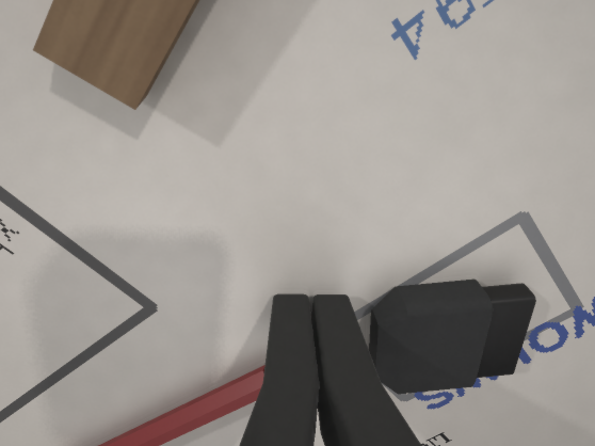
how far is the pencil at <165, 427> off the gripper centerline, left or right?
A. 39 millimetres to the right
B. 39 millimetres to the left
B. 39 millimetres to the left
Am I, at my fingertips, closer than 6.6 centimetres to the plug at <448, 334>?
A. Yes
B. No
A. Yes
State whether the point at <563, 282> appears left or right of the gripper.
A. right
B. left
A. right
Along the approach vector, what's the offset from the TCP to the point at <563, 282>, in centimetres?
0.6 centimetres.
